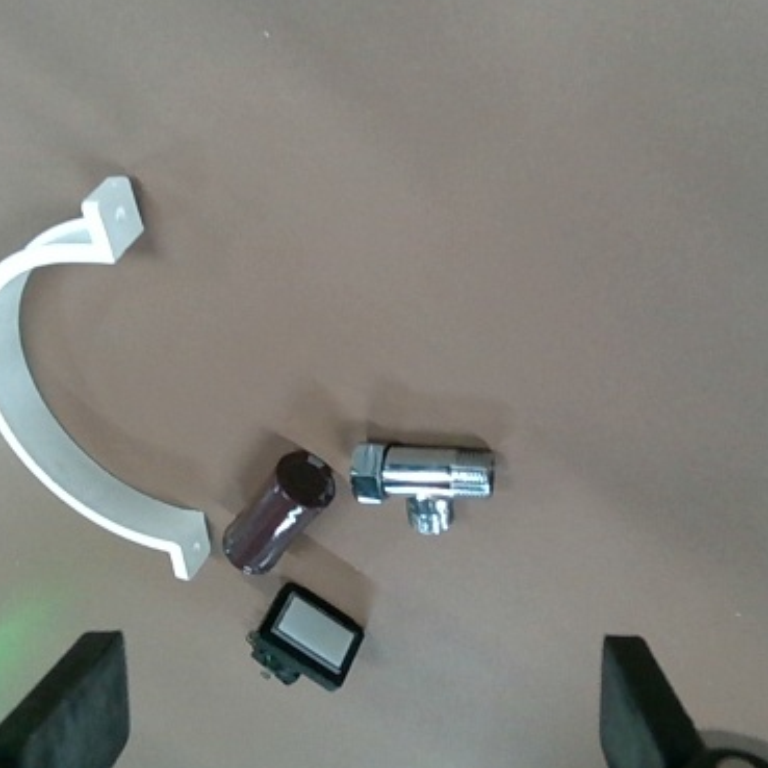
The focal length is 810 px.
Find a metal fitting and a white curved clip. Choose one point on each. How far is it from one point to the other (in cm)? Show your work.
Metal fitting: at (429, 475), depth ≈ 32.6 cm
White curved clip: at (109, 225), depth ≈ 29.9 cm
Offset across the image ≈ 15.3 cm
Depth offset = 32.6 - 29.9 = 2.7 cm
Distance = √(offset across the image² + depth offset²) = √(15.3² + 2.7²) = 15.5 cm
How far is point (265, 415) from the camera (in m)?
0.357
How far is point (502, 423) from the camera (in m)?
0.326
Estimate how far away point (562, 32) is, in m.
0.242
